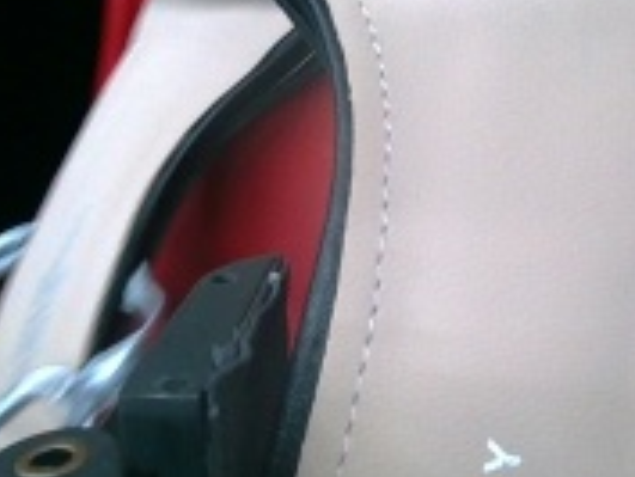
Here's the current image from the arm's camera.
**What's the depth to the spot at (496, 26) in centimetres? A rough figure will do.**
9

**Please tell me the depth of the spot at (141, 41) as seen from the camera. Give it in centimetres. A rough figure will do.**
25

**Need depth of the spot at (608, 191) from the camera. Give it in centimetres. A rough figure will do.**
9

